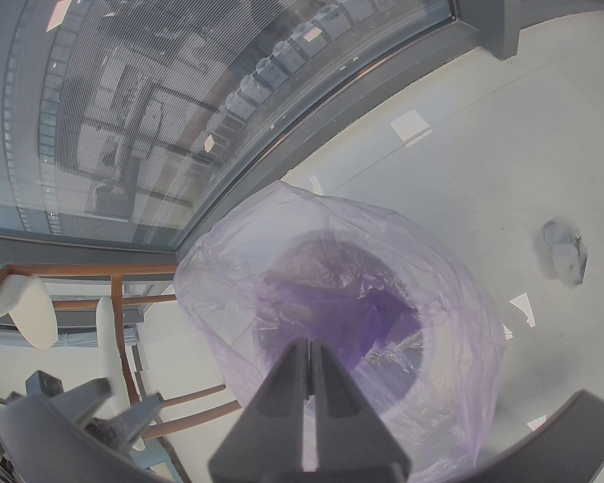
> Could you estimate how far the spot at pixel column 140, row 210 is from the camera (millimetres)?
About 611 millimetres.
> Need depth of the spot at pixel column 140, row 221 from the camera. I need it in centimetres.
About 65.4 centimetres.
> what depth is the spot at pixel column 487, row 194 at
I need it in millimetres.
About 272 millimetres.
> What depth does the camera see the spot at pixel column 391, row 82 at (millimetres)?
About 354 millimetres.
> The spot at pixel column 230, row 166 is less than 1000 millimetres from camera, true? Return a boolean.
True
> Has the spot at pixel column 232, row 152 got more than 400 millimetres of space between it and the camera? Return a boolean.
True
